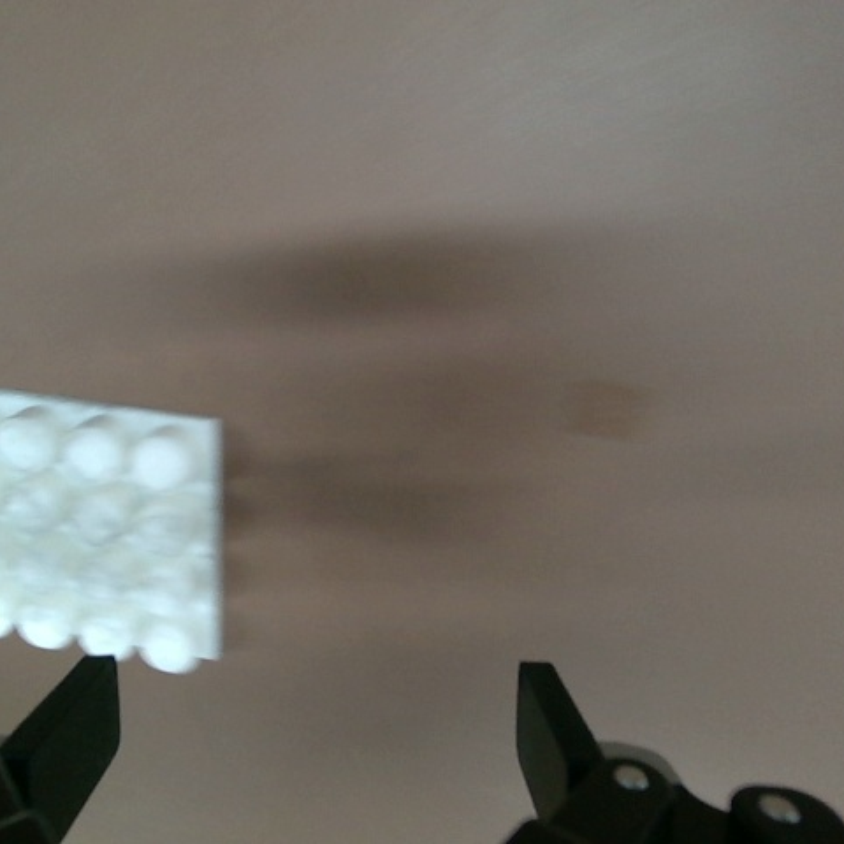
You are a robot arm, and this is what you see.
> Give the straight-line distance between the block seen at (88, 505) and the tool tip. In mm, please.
169 mm
